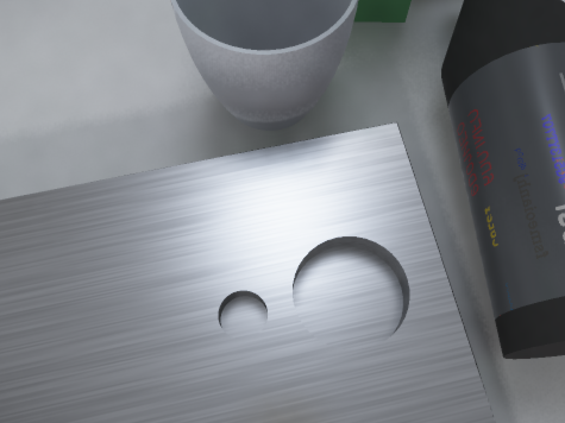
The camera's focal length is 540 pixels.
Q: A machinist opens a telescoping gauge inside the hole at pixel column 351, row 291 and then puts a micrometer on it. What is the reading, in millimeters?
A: 47 mm
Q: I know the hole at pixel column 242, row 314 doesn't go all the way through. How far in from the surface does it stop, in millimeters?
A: 9 mm
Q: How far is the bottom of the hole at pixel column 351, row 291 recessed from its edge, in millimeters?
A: 13 mm
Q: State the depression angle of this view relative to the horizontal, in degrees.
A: 67 deg
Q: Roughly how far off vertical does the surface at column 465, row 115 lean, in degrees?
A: 13 deg
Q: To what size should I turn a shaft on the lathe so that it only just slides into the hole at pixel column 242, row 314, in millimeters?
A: 20 mm
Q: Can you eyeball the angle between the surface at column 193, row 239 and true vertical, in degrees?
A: 90 deg
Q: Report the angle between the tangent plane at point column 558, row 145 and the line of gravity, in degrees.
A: 73 deg
